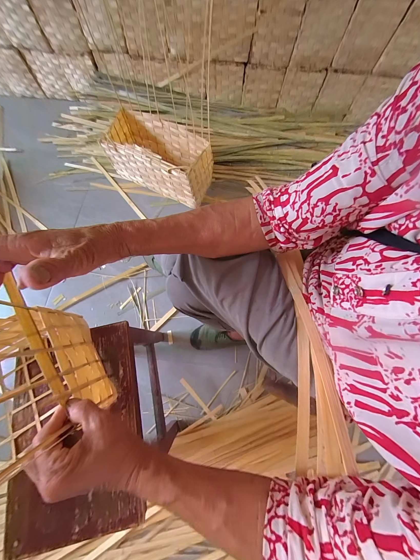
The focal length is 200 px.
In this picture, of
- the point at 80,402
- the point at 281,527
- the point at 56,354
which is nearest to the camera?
the point at 281,527

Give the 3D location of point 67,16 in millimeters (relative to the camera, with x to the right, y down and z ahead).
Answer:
(-638, -1182, 912)

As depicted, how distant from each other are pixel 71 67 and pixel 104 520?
1.764 metres

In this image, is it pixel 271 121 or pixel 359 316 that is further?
pixel 271 121

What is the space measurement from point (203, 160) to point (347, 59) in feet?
2.566

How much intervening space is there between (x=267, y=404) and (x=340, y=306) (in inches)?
23.06

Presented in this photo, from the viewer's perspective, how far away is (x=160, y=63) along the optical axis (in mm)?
984

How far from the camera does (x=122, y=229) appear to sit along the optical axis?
240mm

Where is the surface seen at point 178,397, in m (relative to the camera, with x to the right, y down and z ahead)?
(-0.107, 0.402, 0.703)

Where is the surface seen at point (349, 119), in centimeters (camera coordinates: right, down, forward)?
(76.4, -87.6, 111.2)

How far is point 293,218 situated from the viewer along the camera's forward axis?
24.9 cm

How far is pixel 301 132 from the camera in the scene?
1028mm

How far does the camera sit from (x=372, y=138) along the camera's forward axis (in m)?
0.178

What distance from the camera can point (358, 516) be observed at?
17.9 cm

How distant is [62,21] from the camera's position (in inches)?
36.60

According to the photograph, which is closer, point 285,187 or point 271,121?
point 285,187

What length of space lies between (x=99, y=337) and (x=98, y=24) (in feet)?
4.470

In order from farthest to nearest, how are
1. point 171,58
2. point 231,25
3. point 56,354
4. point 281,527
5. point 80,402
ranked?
point 171,58 > point 231,25 > point 56,354 > point 80,402 > point 281,527

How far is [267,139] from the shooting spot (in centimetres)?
100.7

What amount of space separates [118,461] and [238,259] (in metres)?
0.284

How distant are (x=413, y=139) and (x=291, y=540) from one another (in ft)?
1.213

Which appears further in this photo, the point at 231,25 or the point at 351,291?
the point at 231,25

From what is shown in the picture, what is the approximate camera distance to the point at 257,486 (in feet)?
0.784
